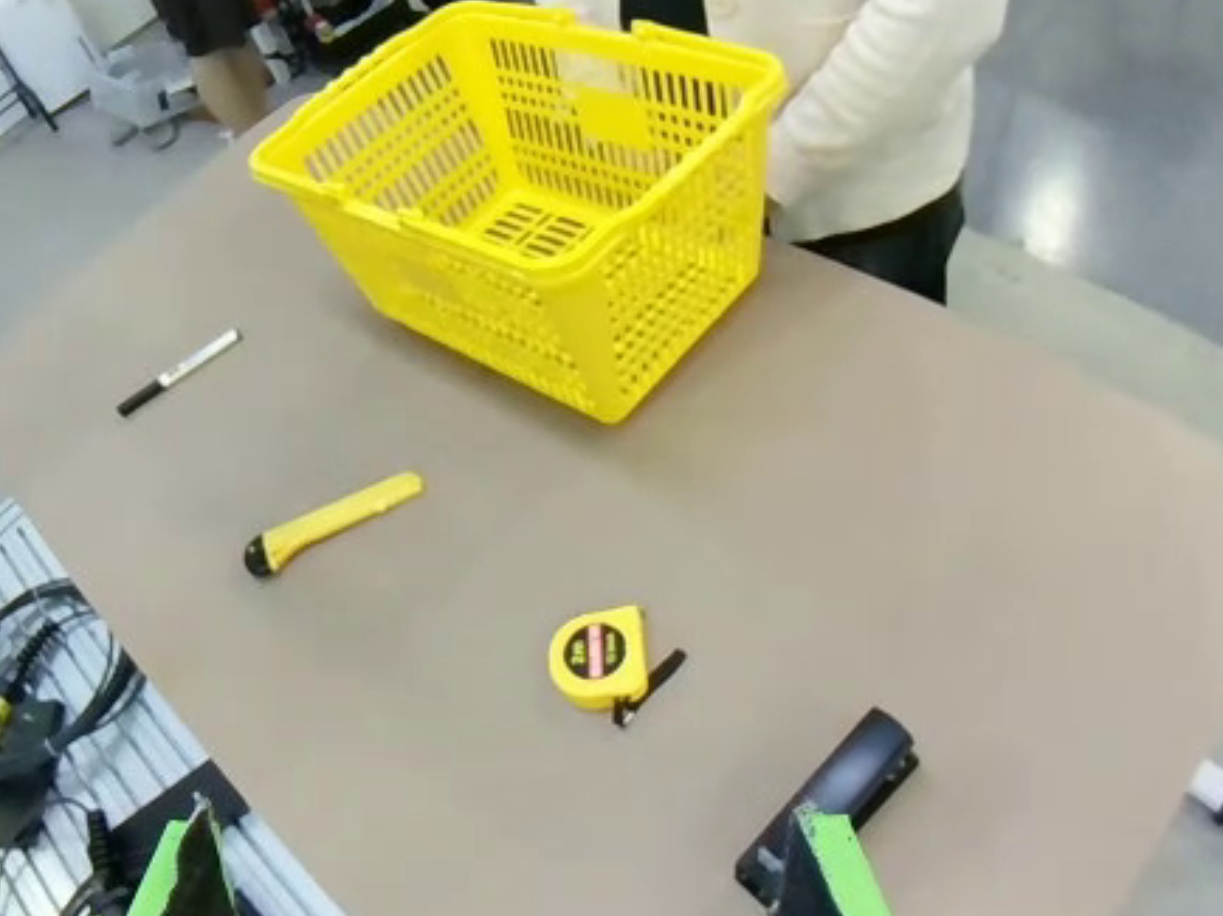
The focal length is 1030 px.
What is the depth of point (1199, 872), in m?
1.168
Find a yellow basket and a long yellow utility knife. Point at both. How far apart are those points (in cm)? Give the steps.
Yellow basket: at (536, 187), depth ≈ 90.8 cm
Long yellow utility knife: at (300, 534), depth ≈ 74.9 cm
Gap across the image ≈ 36.6 cm
Depth gap = 90.8 - 74.9 = 15.9 cm
Straight-line distance = sqrt(gap across the image^2 + depth gap^2) = sqrt(36.6^2 + 15.9^2) = 39.9 cm
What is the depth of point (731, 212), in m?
0.670
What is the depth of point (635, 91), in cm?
74.4
